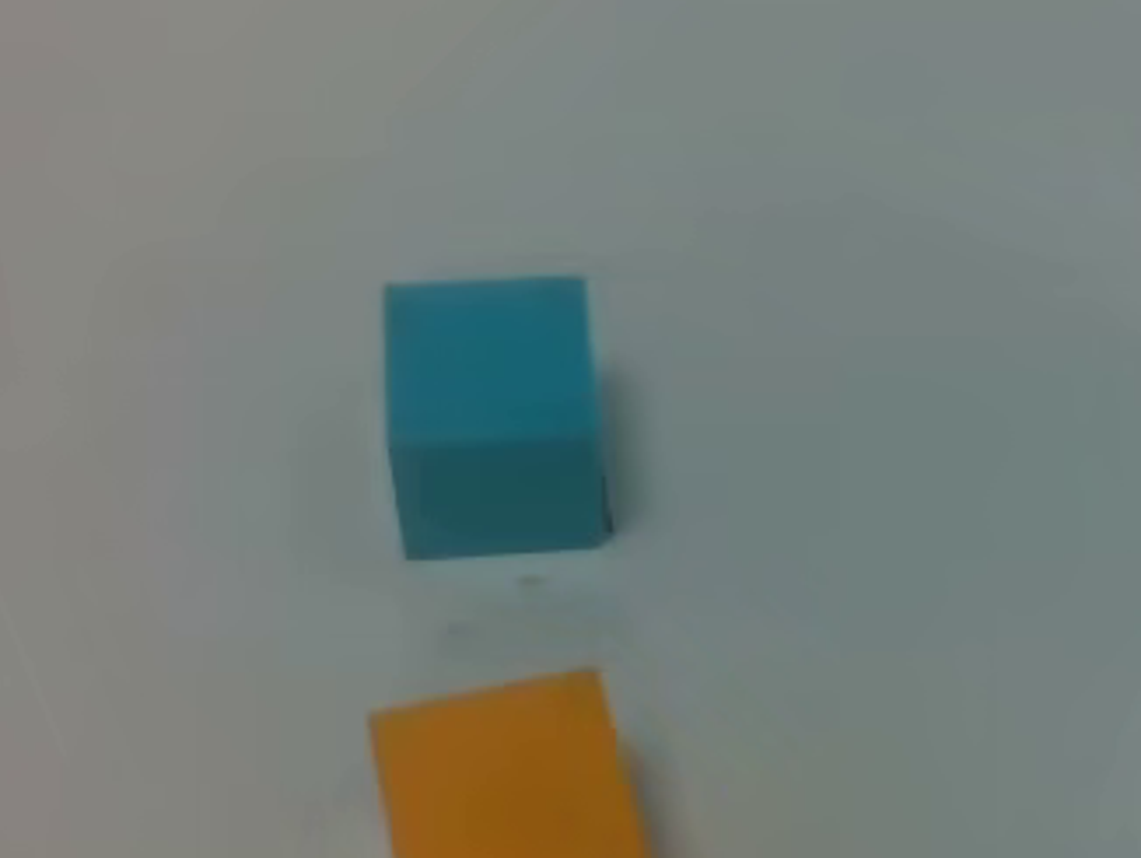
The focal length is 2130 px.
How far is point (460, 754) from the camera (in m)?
0.363
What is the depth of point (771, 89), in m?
0.537
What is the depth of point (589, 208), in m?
0.506
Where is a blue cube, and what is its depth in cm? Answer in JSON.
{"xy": [495, 383], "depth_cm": 41.7}
